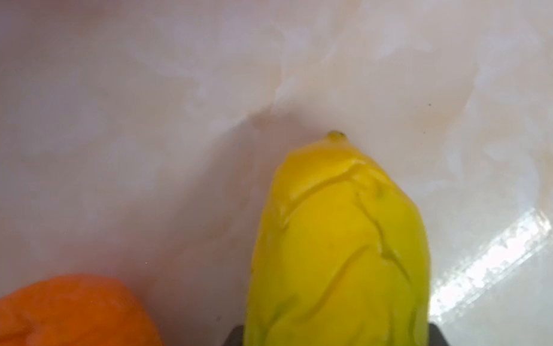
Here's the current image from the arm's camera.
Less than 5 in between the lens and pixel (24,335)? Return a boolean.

true

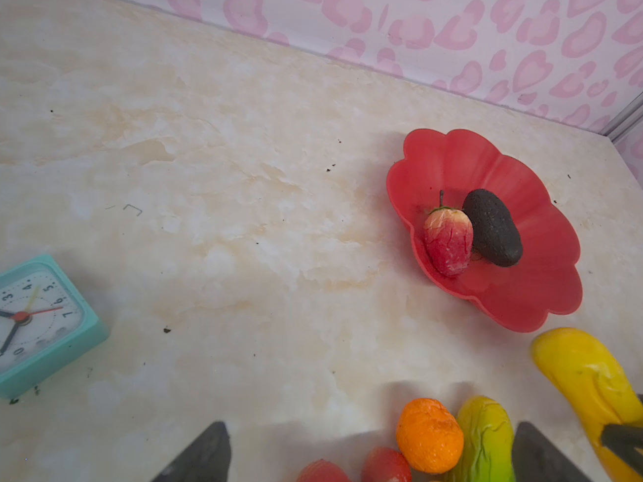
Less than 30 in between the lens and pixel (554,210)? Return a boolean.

true

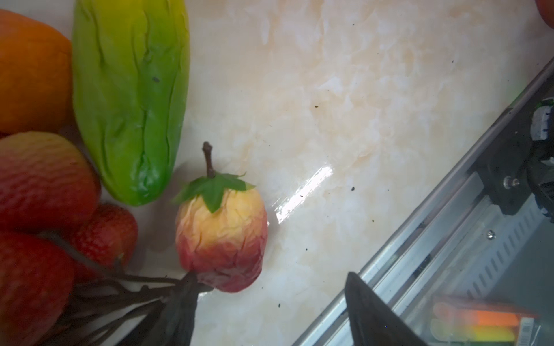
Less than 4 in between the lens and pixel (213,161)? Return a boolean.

false

